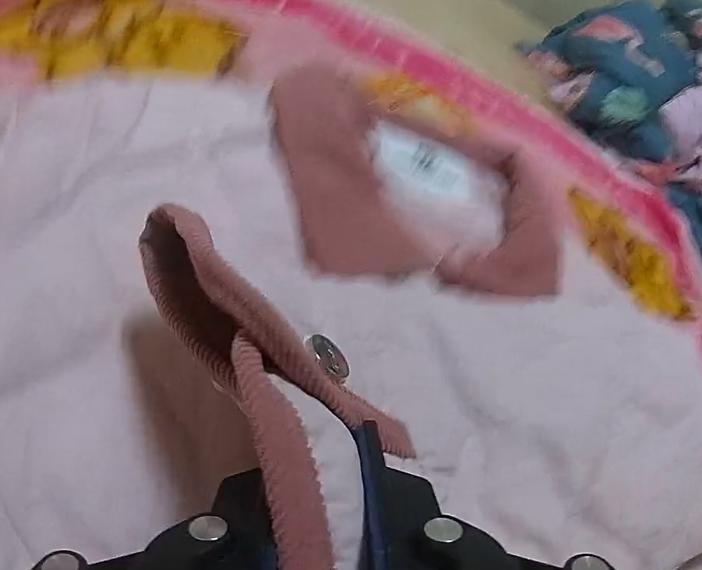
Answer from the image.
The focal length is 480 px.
(1) distance from camera to the spot at pixel (579, 519)? A rough figure will do.
Solution: From the viewpoint of this photo, the spot at pixel (579, 519) is 22 cm away.
(2) So how far away from us is the spot at pixel (561, 550) in this picture? A rough figure will do.
Solution: The spot at pixel (561, 550) is at a depth of 20 cm.
(3) Between the spot at pixel (107, 392) and the spot at pixel (6, 453), which is further from where the shot was taken?
Solution: In this photo, of the spot at pixel (6, 453) and the spot at pixel (107, 392), the more distant one is the spot at pixel (107, 392).
(4) What is the depth value of the spot at pixel (25, 536)? A rough figure will do.
Solution: In camera coordinates, the spot at pixel (25, 536) has a depth of 11 cm.
